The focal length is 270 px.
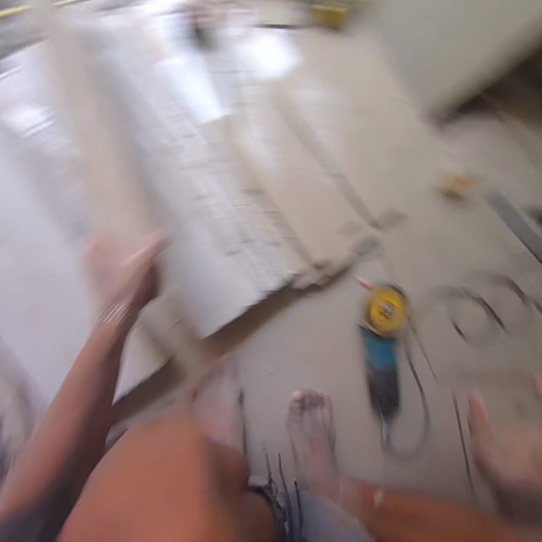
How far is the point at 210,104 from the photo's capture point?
0.524 metres

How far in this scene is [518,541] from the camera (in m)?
0.237

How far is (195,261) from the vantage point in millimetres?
504

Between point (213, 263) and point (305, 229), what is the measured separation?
0.618 ft

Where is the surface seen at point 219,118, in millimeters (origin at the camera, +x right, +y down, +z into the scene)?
(-98, -292, 524)

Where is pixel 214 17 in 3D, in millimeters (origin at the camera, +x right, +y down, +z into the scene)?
(-112, -502, 542)

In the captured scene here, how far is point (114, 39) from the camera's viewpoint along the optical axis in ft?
1.607

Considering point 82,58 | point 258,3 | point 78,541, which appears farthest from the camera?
point 258,3

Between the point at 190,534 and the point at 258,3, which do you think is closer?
the point at 190,534

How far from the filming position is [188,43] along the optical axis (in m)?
0.529

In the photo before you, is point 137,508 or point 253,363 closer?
point 137,508

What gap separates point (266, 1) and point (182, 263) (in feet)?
1.845

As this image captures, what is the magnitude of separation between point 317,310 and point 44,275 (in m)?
0.530

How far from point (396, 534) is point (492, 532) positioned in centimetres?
11.2

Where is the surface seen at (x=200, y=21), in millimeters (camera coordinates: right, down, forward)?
(-138, -489, 536)

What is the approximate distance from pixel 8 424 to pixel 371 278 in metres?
0.758

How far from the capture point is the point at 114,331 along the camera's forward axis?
0.322 meters

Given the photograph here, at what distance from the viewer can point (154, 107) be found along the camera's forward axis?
1.620ft

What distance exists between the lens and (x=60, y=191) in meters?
0.502

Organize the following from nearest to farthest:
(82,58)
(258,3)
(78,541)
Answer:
1. (78,541)
2. (82,58)
3. (258,3)

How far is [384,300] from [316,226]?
192 millimetres

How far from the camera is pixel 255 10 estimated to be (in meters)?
0.562

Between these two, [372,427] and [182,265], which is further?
[372,427]
